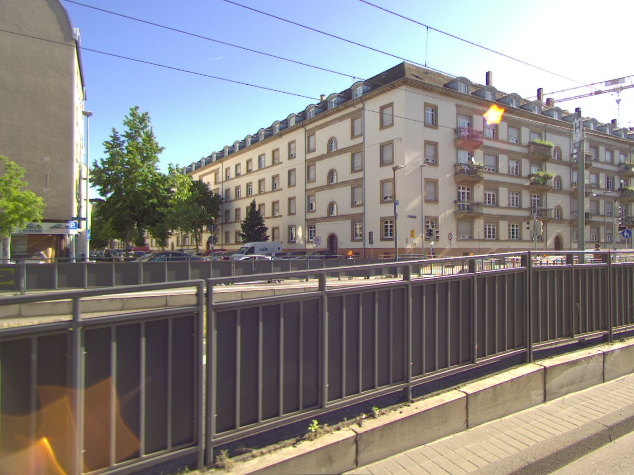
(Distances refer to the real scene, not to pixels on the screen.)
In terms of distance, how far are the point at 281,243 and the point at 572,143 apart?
43.7 m

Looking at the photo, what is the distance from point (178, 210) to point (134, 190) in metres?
9.45

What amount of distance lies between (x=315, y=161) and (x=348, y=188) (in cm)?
616

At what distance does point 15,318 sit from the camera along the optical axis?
8.45 metres

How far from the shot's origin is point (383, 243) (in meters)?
33.8

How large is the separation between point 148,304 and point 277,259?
516 centimetres

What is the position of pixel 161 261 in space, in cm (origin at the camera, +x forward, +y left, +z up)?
(1251, 489, -72)

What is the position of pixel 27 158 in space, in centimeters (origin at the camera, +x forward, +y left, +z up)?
(2709, 1940, 509)

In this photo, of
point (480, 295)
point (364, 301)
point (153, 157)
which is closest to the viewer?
point (480, 295)

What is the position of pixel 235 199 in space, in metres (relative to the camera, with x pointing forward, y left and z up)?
(57.56, 11.85, 5.31)

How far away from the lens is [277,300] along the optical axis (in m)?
10.7

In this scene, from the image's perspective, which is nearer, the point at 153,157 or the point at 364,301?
the point at 364,301

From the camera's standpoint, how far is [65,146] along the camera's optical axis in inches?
1107

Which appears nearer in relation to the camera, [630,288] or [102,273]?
[630,288]

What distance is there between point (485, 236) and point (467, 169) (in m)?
6.46

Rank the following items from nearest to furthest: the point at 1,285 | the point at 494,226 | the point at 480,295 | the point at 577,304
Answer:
the point at 480,295, the point at 577,304, the point at 1,285, the point at 494,226

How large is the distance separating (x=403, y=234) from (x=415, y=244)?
5.03 feet

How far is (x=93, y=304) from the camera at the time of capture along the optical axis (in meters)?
9.50

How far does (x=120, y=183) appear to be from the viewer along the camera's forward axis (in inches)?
1501

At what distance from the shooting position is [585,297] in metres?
3.94

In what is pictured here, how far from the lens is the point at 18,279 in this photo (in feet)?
35.4

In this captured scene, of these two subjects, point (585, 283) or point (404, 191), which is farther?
point (404, 191)

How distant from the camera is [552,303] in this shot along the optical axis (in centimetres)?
370
